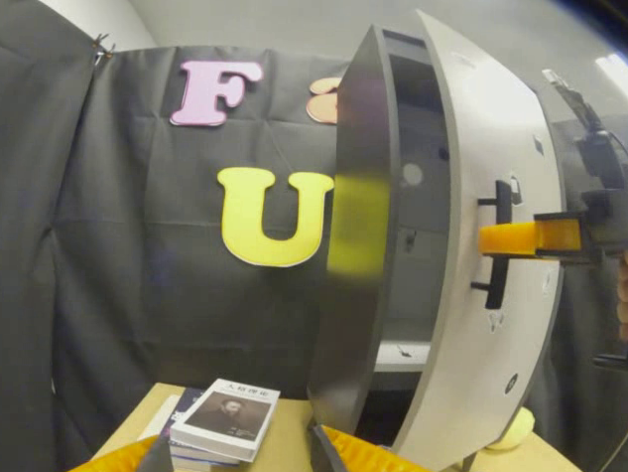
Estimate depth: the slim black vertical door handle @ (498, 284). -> 0.295 meters
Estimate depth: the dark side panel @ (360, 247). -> 0.568 meters
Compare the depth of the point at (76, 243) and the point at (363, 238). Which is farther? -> the point at (76, 243)
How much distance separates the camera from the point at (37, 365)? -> 0.580 meters
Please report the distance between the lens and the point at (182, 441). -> 0.473 meters
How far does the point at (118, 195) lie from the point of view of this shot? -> 0.854 meters
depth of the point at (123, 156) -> 0.875 meters
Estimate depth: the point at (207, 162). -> 0.961 meters
